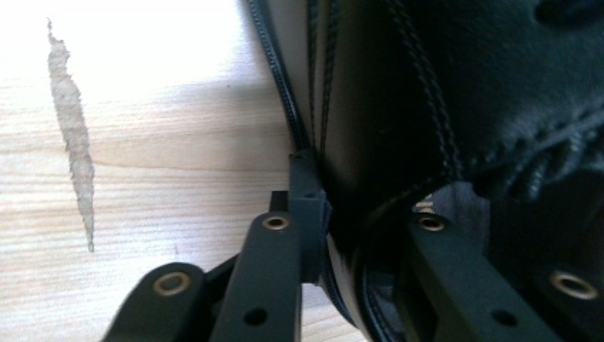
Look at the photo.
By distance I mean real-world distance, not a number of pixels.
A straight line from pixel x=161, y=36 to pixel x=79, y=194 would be 7 cm long.
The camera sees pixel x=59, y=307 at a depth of 14 cm.
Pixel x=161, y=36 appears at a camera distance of 12 cm.
